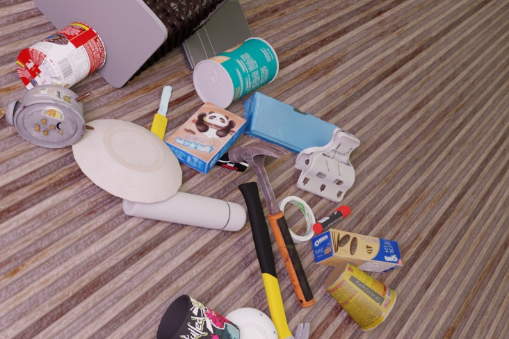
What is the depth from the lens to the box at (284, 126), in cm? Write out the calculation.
Edge pixels: (244, 104), (330, 141)
Actual span across the line of sight ≈ 19.7 cm
Apparent span = √((330 − 244)² + (141 − 104)²) = 94 px
Focal length ≈ 640 px
Distance from the camera = focal length × actual span ÷ apparent span = 640 × 19.7 ÷ 94 = 134.1 cm
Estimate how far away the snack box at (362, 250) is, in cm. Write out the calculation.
Edge pixels: (311, 244), (401, 258)
Actual span across the line of sight ≈ 18.4 cm
Apparent span = √((401 − 311)² + (258 − 244)²) = 91 px
Distance from the camera = focal length × actual span ÷ apparent span = 640 × 18.4 ÷ 91 = 129.4 cm
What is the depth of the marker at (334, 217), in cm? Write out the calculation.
Edge pixels: (313, 231), (350, 207)
Actual span across the line of sight ≈ 8.9 cm
Apparent span = √((350 − 313)² + (231 − 207)²) = 44 px
Distance from the camera = focal length × actual span ÷ apparent span = 640 × 8.9 ÷ 44 = 129.5 cm
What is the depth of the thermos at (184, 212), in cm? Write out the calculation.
Edge pixels: (123, 200), (246, 219)
Actual span across the line of sight ≈ 21.1 cm
Apparent span = √((246 − 123)² + (219 − 200)²) = 124 px
Distance from the camera = focal length × actual span ÷ apparent span = 640 × 21.1 ÷ 124 = 108.9 cm
